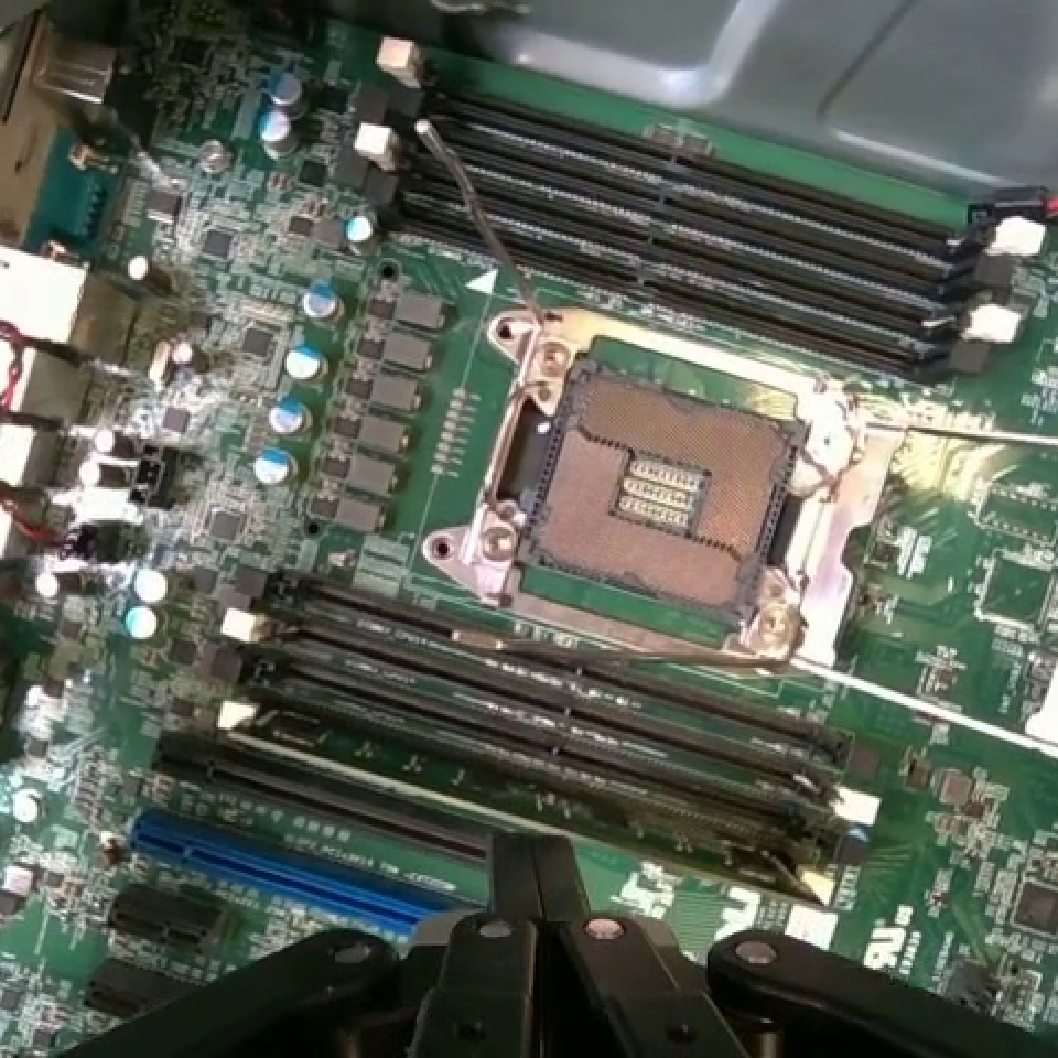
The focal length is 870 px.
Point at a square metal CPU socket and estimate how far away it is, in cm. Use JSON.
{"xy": [660, 494], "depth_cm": 21.4}
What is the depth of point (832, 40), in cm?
17.4
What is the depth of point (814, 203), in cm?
20.9
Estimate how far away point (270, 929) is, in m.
0.219
